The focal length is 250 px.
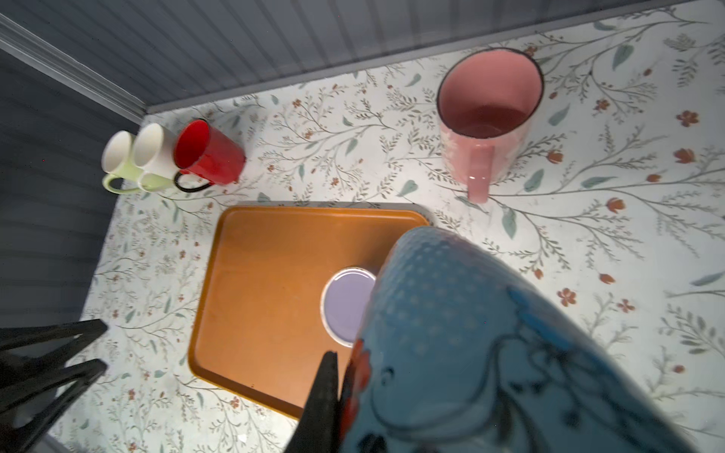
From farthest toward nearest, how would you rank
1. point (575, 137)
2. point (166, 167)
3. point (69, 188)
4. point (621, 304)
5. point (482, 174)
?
point (69, 188), point (166, 167), point (575, 137), point (621, 304), point (482, 174)

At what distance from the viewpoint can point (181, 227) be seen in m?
0.522

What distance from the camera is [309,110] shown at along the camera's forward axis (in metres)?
0.465

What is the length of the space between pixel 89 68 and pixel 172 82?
19.6 cm

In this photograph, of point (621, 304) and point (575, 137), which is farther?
point (575, 137)

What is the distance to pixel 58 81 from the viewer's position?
0.590 meters

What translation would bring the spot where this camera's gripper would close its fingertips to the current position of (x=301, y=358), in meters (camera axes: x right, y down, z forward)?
(-0.066, 0.131, 0.263)

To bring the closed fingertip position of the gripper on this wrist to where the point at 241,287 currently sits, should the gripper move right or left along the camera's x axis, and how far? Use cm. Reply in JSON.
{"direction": "left", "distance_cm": 17.9}

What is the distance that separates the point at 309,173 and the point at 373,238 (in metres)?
0.159

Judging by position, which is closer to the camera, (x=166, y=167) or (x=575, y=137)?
(x=575, y=137)

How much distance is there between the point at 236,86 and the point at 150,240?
1.232 ft

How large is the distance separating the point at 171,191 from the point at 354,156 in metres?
0.432

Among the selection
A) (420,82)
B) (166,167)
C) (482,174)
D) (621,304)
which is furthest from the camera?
(166,167)

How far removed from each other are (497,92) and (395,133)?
0.473 feet

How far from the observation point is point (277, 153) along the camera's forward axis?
18.49 inches

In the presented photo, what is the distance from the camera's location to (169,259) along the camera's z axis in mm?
514

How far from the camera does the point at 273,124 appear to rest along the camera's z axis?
19.31 inches

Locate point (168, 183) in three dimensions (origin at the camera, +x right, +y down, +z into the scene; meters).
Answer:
(-0.358, -0.069, 0.505)

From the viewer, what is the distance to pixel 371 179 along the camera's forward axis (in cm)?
38.5

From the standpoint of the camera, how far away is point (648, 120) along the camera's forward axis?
27.4 cm

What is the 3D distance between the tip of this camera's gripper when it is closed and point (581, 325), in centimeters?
29.0

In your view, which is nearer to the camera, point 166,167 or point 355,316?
point 355,316

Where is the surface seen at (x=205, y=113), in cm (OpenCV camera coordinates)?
(-32.8, -23.0, 58.3)

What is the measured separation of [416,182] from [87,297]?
0.853 m

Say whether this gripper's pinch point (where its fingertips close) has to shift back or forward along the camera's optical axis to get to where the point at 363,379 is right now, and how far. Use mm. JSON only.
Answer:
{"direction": "back", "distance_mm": 28}

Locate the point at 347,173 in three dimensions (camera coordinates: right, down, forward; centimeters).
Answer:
(-0.3, -6.9, 40.3)

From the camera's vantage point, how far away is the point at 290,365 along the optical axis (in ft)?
1.184
